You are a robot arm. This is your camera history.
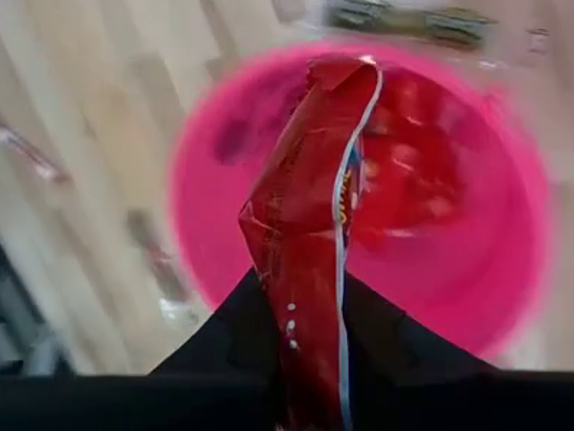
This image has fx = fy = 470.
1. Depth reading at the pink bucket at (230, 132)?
0.211 metres
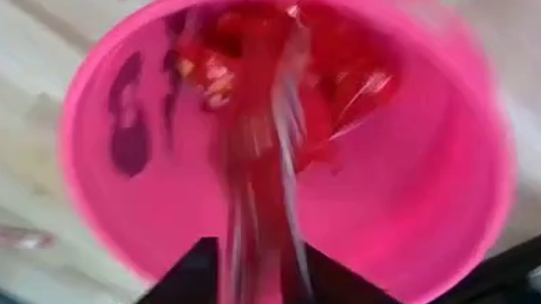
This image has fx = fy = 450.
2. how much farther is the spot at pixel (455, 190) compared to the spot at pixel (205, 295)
0.091 metres
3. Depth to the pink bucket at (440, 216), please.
0.170 metres
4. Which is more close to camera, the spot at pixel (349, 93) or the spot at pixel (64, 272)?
The spot at pixel (349, 93)
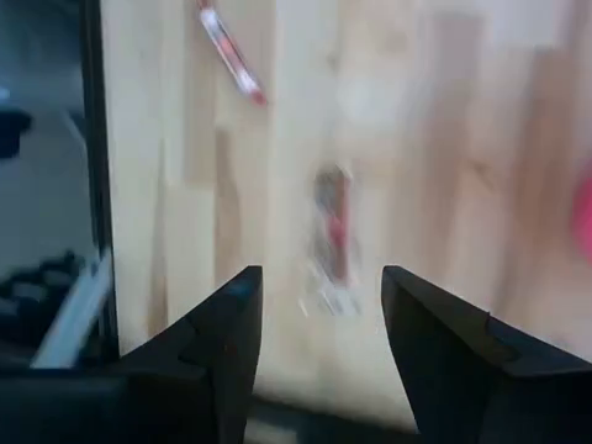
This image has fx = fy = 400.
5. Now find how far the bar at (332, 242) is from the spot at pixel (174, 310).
0.158 metres
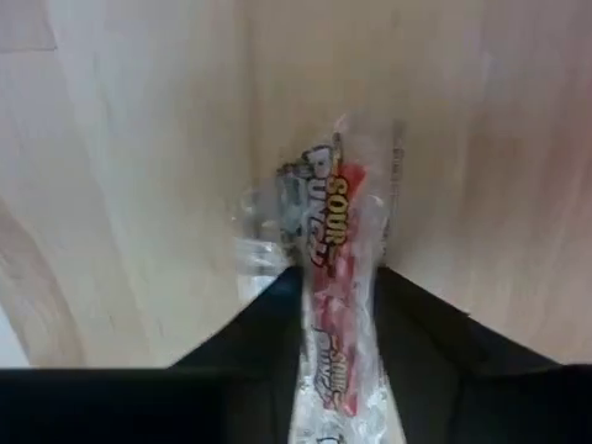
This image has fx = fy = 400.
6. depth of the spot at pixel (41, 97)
0.069 metres
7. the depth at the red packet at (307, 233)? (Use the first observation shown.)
0.080 metres
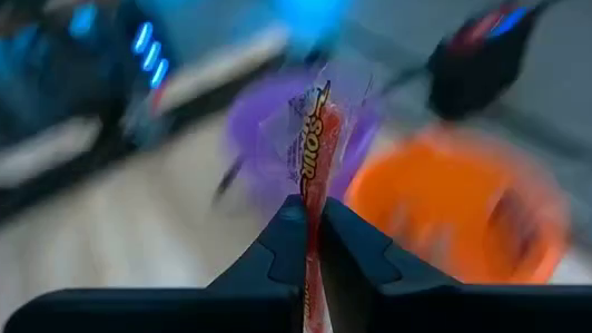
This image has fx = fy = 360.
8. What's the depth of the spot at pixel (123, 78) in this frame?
0.530 metres
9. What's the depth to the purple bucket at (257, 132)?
0.488 metres
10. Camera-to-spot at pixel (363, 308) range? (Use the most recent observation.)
0.066 metres
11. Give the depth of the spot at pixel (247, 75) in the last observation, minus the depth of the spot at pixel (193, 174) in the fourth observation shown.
0.614 metres
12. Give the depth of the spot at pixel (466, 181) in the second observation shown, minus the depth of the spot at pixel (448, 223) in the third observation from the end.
-0.119 metres
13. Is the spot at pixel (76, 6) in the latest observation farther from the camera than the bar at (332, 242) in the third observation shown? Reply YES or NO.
YES
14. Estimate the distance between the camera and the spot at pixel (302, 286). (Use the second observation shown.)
0.086 metres
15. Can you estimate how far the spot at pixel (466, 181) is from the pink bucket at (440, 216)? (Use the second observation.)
0.019 metres
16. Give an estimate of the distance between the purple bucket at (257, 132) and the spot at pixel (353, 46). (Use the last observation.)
1.962 metres
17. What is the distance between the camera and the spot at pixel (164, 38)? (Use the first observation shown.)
0.301 metres
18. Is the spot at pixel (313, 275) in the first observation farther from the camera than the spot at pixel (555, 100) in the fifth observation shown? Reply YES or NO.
NO
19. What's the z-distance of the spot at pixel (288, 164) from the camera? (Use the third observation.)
0.296 metres
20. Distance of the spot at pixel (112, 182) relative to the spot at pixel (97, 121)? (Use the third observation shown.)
0.052 metres
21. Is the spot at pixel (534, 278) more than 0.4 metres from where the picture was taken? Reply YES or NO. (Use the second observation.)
NO
